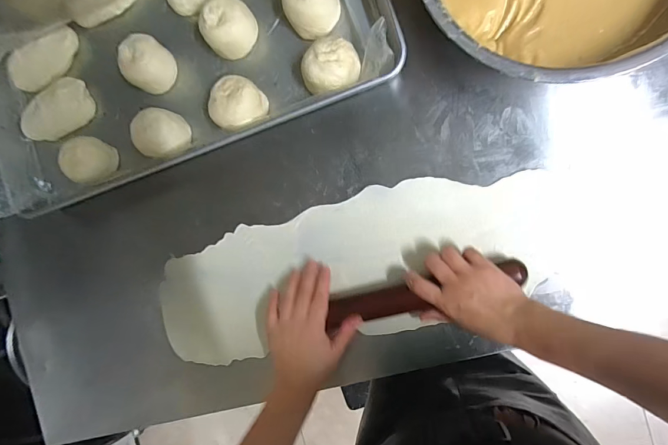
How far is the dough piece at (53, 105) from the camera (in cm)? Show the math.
Edges: (21, 131), (90, 93)
True span ≈ 11.6 cm
Span in pixels = sqrt((90 - 21)^2 + (131 - 93)^2) = 79 px
Focal length ≈ 360 px
Distance = focal length * true span / span in pixels = 360 * 11.6 / 79 = 52.9 cm
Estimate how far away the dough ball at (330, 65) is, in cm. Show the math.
Edges: (300, 65), (361, 65)
True span ≈ 7.7 cm
Span in pixels = 361 - 300 = 61 px
Distance = focal length * true span / span in pixels = 360 * 7.7 / 61 = 45.4 cm
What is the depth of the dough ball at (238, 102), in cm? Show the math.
Edges: (207, 103), (269, 103)
True span ≈ 8.2 cm
Span in pixels = 269 - 207 = 62 px
Distance = focal length * true span / span in pixels = 360 * 8.2 / 62 = 47.6 cm
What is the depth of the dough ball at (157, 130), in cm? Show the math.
Edges: (129, 132), (192, 132)
True span ≈ 8.5 cm
Span in pixels = 192 - 129 = 63 px
Distance = focal length * true span / span in pixels = 360 * 8.5 / 63 = 48.6 cm
